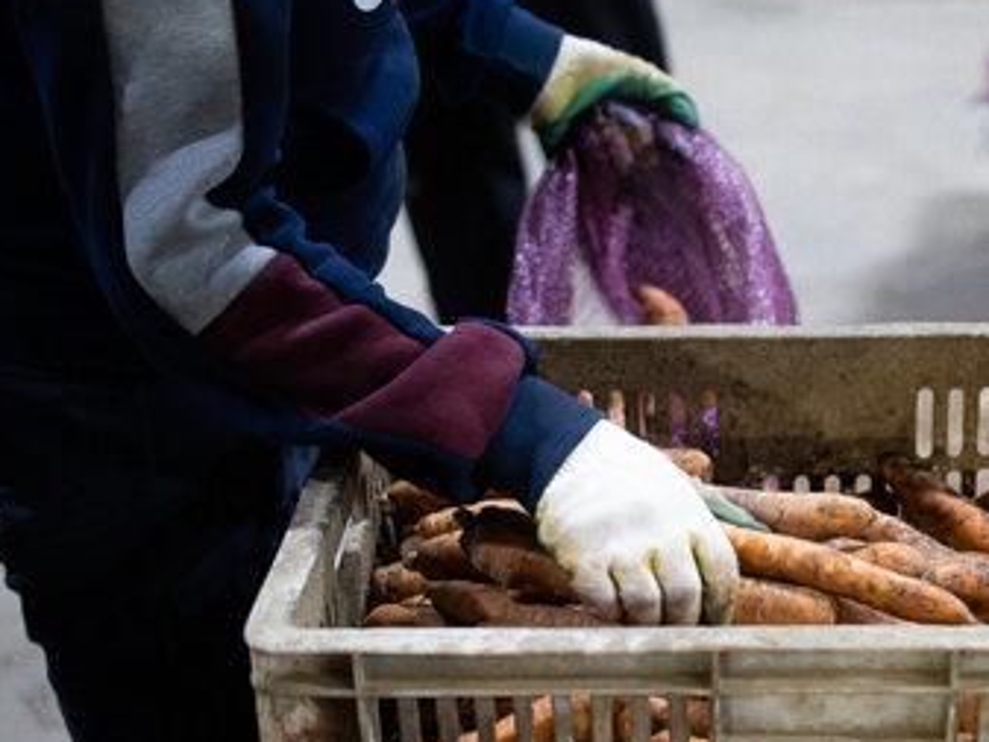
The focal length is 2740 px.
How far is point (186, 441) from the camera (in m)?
1.610
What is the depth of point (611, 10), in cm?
262.0
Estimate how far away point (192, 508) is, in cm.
164.3
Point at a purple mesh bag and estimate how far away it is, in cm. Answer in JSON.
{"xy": [644, 230], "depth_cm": 191.6}
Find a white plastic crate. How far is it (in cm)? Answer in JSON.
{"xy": [846, 711], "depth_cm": 134.1}
